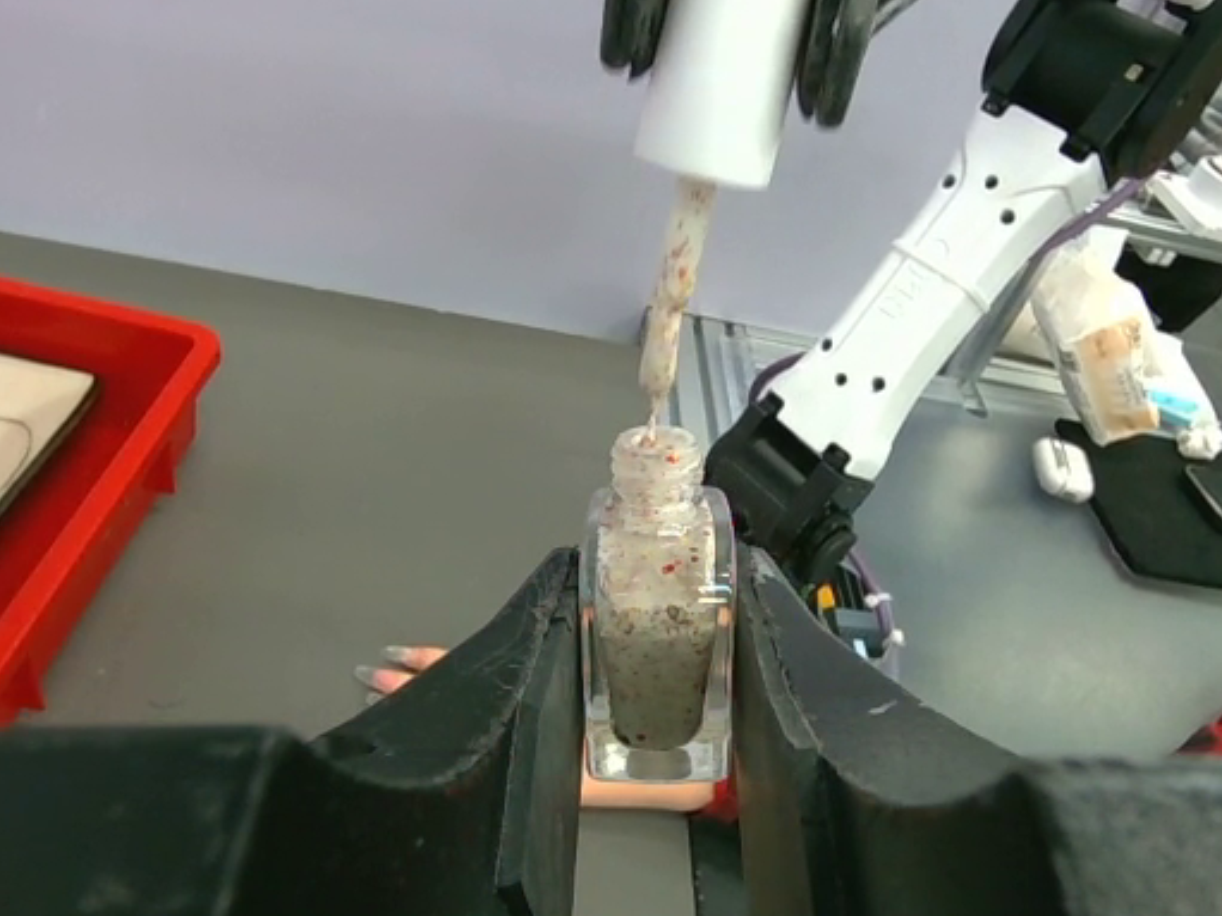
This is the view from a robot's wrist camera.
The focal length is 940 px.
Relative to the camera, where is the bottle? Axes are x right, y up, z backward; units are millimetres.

(1, -13, -123)

